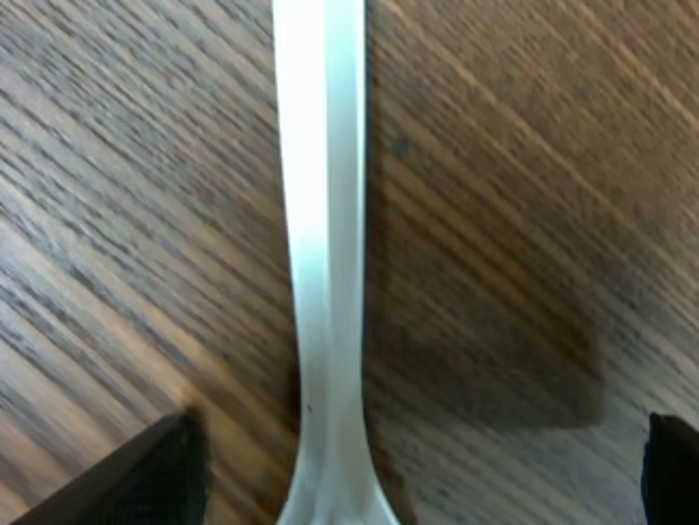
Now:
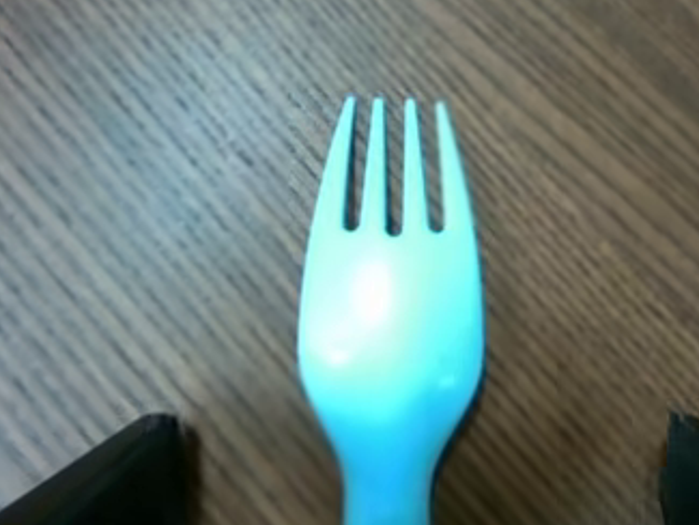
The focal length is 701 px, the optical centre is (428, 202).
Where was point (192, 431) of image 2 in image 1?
on the gripper
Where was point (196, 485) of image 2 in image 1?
on the gripper
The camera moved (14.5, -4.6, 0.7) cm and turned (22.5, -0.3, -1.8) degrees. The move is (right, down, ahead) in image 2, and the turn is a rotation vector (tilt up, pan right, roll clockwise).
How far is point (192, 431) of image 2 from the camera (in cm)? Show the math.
Same point in image 1: it moves with the camera, so can't triangulate
Depth by eye ≈ 10.4 cm
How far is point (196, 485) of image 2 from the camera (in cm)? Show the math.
Same point in image 1: it moves with the camera, so can't triangulate
Depth by eye ≈ 10.2 cm
